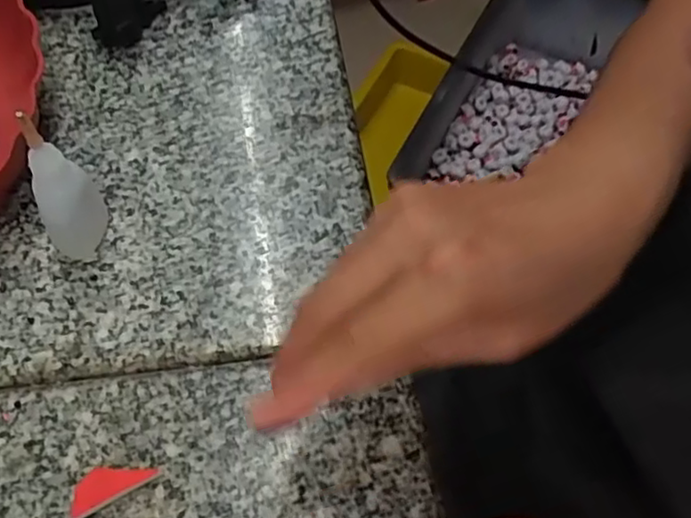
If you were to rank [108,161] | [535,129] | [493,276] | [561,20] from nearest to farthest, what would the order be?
[493,276] → [108,161] → [535,129] → [561,20]

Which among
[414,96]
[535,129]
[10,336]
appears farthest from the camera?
[414,96]

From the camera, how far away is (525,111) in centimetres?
121.4

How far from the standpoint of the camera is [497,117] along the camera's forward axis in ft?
4.049

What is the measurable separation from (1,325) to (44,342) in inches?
1.01

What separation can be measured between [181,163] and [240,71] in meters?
0.078

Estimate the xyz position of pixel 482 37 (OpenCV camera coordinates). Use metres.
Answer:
(0.236, -0.390, 1.244)

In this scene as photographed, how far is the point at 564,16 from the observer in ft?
4.237

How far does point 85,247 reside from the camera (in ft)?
1.079

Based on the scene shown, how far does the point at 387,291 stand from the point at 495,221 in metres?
0.039

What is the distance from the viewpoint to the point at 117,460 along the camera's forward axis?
0.886ft

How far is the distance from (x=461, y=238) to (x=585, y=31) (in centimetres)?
123.2

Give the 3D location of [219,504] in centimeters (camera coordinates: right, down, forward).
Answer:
(-5.2, 10.1, 26.3)

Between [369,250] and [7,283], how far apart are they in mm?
206

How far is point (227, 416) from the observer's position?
0.930 feet

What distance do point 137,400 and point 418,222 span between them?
0.155 m

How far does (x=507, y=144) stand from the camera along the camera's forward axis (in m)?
1.174

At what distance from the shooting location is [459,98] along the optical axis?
48.97 inches

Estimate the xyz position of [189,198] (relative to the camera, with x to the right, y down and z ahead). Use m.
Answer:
(-0.085, -0.032, 0.351)

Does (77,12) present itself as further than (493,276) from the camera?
Yes

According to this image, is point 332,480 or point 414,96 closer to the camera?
point 332,480

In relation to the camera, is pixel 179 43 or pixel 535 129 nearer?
pixel 179 43

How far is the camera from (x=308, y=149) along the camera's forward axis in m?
0.371
